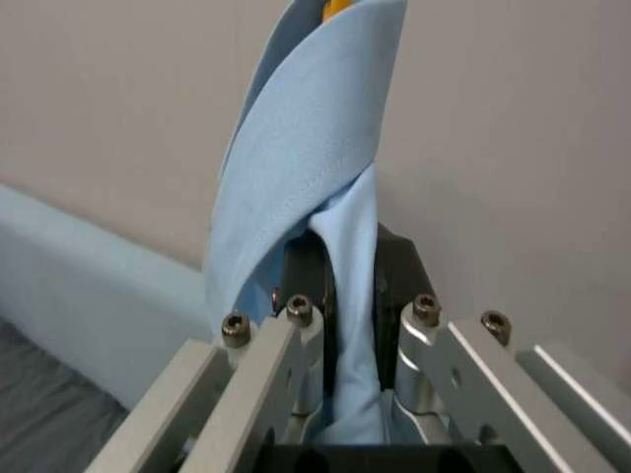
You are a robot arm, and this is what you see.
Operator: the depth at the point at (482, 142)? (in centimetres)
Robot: About 45.7 centimetres.
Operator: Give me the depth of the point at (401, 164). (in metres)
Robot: About 0.512 metres.
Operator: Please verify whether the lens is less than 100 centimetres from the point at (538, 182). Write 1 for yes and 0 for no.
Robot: 1
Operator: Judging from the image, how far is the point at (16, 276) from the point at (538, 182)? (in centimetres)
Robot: About 138.9 centimetres.
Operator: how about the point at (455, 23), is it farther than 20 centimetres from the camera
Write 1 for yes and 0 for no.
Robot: 1
